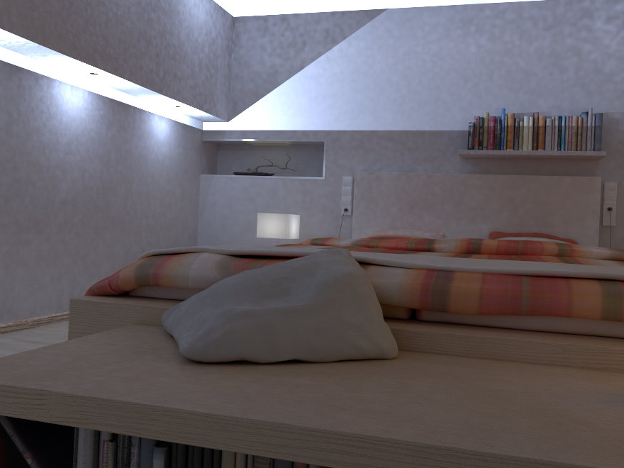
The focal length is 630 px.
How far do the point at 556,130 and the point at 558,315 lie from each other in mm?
2869

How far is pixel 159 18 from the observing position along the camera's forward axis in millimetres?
3886

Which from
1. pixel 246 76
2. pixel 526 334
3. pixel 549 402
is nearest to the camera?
pixel 549 402

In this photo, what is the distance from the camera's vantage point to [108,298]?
1.84 m

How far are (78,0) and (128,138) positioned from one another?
41.2 inches

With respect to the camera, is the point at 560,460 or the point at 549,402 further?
the point at 549,402

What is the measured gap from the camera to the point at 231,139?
494 centimetres

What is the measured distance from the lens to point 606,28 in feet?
13.7

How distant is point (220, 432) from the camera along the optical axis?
3.17ft

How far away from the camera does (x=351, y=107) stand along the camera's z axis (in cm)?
466

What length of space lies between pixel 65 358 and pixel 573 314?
3.77 ft

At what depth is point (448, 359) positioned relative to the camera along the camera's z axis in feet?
4.77

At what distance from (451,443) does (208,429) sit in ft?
1.19

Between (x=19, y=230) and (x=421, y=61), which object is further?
(x=421, y=61)

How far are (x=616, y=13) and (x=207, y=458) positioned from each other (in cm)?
422

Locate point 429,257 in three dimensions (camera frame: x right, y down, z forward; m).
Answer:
(0.38, 0.08, 2.04)

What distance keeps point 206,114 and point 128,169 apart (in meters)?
0.85

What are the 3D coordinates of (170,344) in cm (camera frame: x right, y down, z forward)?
(-33, 26, 147)

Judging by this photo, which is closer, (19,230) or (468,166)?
(19,230)

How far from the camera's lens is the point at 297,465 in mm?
1013

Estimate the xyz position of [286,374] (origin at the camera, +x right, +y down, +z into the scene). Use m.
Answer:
(-0.05, 0.27, 1.24)

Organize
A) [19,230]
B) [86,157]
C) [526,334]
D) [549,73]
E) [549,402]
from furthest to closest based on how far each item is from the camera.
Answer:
[549,73], [86,157], [19,230], [526,334], [549,402]

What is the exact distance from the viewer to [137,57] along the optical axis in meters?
3.68
